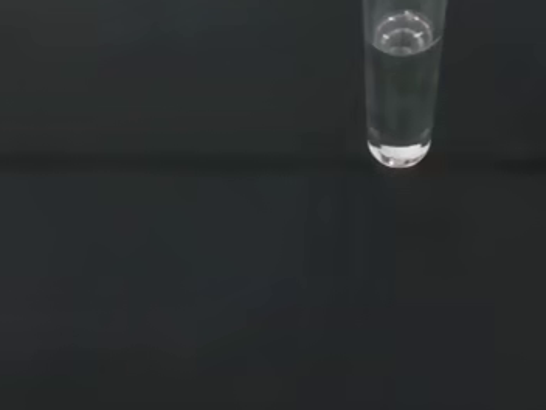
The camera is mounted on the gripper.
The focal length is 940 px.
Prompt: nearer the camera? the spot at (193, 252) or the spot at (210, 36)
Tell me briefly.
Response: the spot at (193, 252)

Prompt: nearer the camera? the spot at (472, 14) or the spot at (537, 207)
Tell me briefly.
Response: the spot at (537, 207)

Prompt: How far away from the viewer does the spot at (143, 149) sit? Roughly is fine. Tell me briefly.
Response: 0.61 m, roughly.

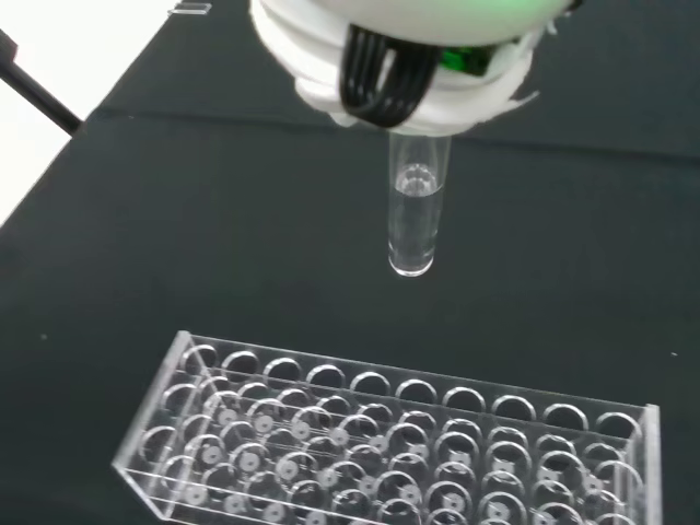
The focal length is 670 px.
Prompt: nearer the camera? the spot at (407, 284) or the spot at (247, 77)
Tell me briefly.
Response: the spot at (407, 284)

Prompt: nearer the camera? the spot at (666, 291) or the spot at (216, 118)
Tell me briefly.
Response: the spot at (666, 291)

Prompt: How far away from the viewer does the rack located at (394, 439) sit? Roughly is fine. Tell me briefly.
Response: 0.39 m, roughly.

